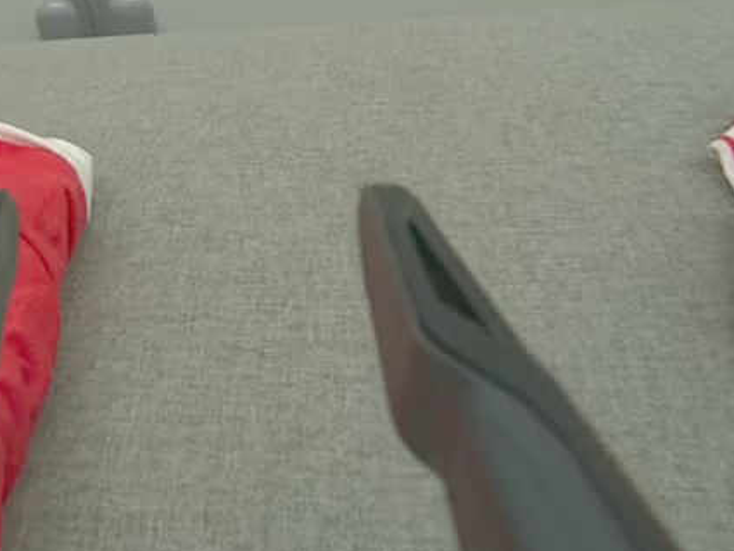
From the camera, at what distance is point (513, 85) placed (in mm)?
345

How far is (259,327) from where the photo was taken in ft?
0.835

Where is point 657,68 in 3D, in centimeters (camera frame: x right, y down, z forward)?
(10.9, -8.1, 35.4)

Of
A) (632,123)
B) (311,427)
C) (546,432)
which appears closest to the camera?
(546,432)

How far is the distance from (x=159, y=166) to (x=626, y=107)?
16.9 centimetres

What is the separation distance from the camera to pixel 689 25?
0.385 m

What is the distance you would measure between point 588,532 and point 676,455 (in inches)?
6.57

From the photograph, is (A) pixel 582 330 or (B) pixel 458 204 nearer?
(A) pixel 582 330

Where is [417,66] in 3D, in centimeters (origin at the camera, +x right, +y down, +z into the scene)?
(2.1, -8.7, 36.3)

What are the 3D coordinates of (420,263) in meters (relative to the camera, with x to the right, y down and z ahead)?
(0.006, -0.001, 0.100)

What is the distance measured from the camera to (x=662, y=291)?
0.872ft

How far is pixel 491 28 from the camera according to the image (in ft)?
1.278

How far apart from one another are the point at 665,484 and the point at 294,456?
3.35 inches

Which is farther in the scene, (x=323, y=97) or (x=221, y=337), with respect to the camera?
(x=323, y=97)

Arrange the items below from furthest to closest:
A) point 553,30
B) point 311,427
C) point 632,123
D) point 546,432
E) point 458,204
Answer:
point 553,30, point 632,123, point 458,204, point 311,427, point 546,432

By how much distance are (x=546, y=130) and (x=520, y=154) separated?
1.9 cm

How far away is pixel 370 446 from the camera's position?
0.230 meters

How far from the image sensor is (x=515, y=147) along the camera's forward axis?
313 mm

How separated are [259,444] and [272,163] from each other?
4.57 inches

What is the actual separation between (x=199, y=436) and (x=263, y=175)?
4.24 inches

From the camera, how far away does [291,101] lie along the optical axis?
1.121ft

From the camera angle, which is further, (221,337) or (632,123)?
(632,123)

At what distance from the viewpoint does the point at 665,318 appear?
26.0cm
